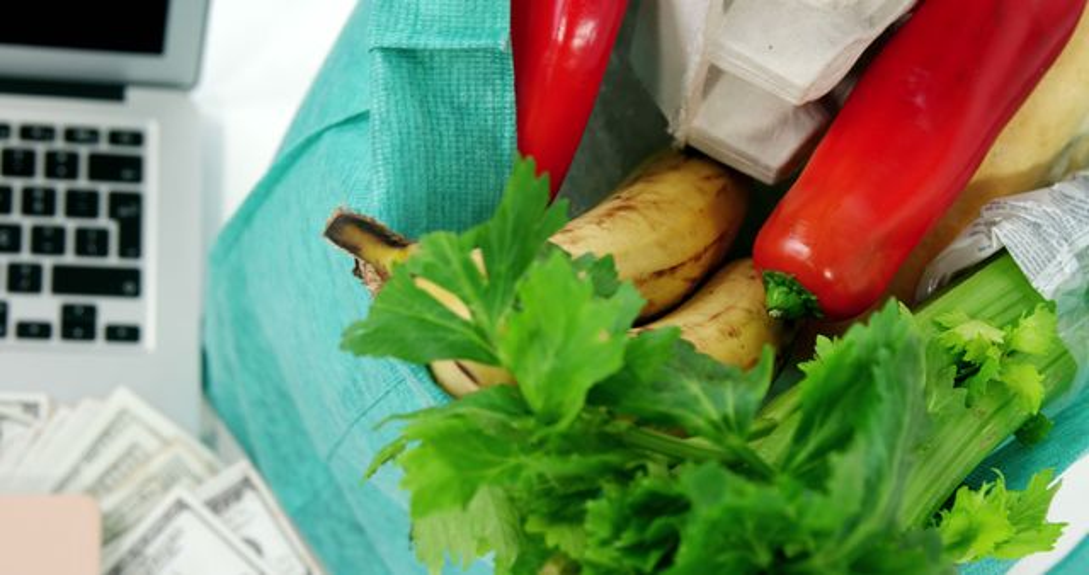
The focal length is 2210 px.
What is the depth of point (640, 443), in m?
0.662
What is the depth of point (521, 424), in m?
0.649
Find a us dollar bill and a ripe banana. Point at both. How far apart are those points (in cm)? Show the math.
Us dollar bill: at (118, 448), depth ≈ 108.3 cm
Ripe banana: at (621, 227), depth ≈ 80.7 cm
Offset in the image plane ≈ 25.8 cm
Depth offset = 108.3 - 80.7 = 27.6 cm
Straight-line distance = √(offset in the image plane² + depth offset²) = √(25.8² + 27.6²) = 37.8 cm
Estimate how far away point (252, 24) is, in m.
1.241
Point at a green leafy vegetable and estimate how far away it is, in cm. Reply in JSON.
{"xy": [1001, 521], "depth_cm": 73.2}
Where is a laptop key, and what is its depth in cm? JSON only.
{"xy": [96, 281], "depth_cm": 108.4}
